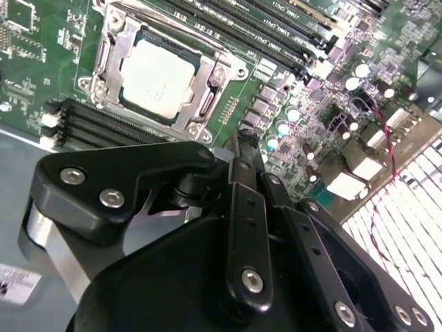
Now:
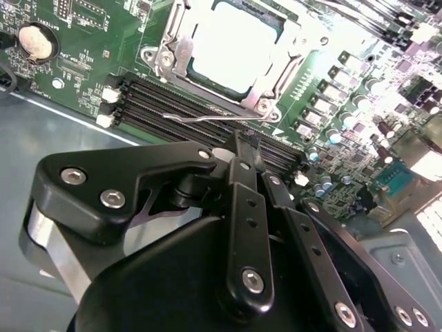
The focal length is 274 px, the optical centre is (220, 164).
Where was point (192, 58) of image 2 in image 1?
[122, 87]
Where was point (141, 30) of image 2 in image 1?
[76, 62]
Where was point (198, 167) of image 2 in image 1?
on the gripper
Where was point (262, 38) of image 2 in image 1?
[181, 70]
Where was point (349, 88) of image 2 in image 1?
[271, 114]
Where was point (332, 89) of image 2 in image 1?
[253, 115]
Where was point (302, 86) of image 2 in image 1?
[228, 112]
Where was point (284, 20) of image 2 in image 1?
[200, 56]
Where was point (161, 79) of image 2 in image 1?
[98, 105]
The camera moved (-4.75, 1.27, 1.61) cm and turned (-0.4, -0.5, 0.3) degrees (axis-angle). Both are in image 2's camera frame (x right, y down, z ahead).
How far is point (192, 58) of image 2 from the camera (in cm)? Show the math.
Same point in image 1: (122, 87)
Lens distortion: small
With the camera's turn undone = (122, 87) rotated by (0.4, 0.5, -0.3) degrees = (124, 86)
Disparity in x = 124 − 192 = -68 px
Pixels from centre = 124 − 220 = -96 px
Depth = (focal length × move right − pixels from centre × move ahead) ÷ disparity = (274 × (-4.75) − (-96) × 1.61) ÷ (-68) = (-1301.5 − (-154.56)) ÷ (-68) = -1146.94 ÷ (-68) = 16.9 cm
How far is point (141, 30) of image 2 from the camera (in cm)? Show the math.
Same point in image 1: (76, 62)
Lens distortion: small
With the camera's turn undone = (76, 62) rotated by (0.4, 0.5, -0.3) degrees = (78, 61)
Disparity in x = 78 − 141 = -63 px
Pixels from centre = 78 − 220 = -142 px
Depth = (focal length × move right − pixels from centre × move ahead) ÷ disparity = (274 × (-4.75) − (-142) × 1.61) ÷ (-63) = (-1301.5 − (-228.62)) ÷ (-63) = -1072.88 ÷ (-63) = 17.0 cm
